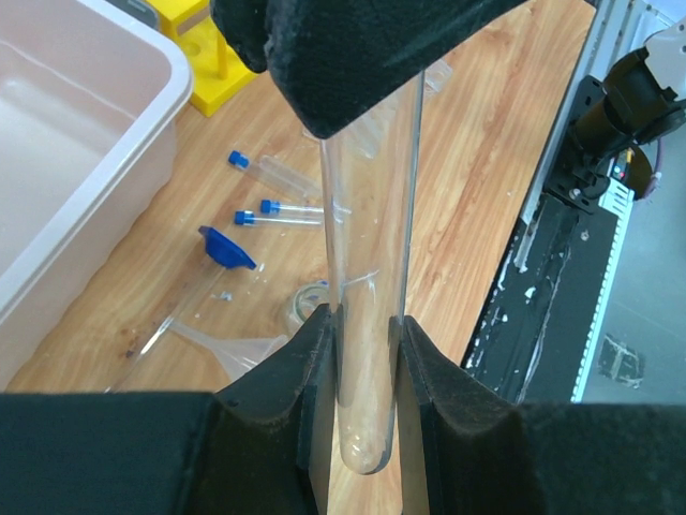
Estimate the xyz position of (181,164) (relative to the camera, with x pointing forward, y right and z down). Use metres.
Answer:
(0.445, -0.151, -0.087)

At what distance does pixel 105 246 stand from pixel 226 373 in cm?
14.1

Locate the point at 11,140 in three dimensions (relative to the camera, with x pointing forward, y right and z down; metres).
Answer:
(0.415, -0.287, -0.102)

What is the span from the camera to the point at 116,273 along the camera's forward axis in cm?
40.3

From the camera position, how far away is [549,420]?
1.27 inches

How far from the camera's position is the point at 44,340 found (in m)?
0.376

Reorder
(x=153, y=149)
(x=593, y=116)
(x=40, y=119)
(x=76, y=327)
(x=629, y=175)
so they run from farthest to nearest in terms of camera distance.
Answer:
(x=629, y=175) > (x=593, y=116) > (x=40, y=119) > (x=76, y=327) > (x=153, y=149)

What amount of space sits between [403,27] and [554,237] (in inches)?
20.11

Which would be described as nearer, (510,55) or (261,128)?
(261,128)

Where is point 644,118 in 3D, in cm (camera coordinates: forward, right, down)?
(45.4, 30.9, -14.2)

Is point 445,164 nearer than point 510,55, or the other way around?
point 445,164

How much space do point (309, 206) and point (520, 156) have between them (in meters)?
0.266

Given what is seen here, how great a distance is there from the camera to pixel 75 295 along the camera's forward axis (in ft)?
1.249

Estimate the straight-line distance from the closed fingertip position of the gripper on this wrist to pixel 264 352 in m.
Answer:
0.272

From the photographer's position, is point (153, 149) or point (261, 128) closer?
point (153, 149)

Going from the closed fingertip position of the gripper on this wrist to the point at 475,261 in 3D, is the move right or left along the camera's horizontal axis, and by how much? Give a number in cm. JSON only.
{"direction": "right", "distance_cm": 13.3}

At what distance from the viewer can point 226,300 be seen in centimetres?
41.6

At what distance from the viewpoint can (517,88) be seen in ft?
1.870

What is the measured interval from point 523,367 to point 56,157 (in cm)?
48.0

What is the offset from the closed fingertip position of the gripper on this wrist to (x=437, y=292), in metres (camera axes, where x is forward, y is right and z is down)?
(0.314, 0.088, 0.015)

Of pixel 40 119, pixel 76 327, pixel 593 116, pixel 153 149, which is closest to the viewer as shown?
pixel 153 149

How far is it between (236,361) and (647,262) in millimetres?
487

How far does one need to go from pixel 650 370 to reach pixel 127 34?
582mm

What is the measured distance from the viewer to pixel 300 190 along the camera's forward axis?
461 millimetres

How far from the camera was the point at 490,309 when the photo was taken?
1.545 feet

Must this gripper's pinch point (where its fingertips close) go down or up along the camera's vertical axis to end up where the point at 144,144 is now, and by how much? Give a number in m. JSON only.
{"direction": "up", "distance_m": 0.090}

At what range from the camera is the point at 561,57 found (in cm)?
60.5
